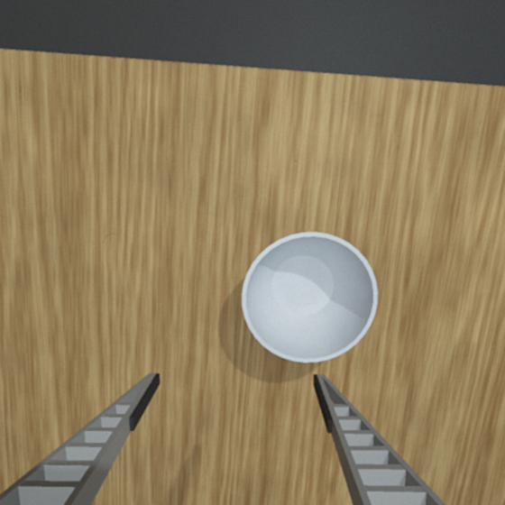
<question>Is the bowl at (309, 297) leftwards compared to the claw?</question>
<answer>no</answer>
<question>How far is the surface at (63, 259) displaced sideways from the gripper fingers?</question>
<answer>left by 15.7 cm</answer>
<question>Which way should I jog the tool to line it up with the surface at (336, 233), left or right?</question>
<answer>right</answer>
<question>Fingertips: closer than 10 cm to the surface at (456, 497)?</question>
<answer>no</answer>
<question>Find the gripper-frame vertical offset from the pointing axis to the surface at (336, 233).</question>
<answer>up by 5.3 cm</answer>
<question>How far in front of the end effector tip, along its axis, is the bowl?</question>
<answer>about 13.7 cm</answer>
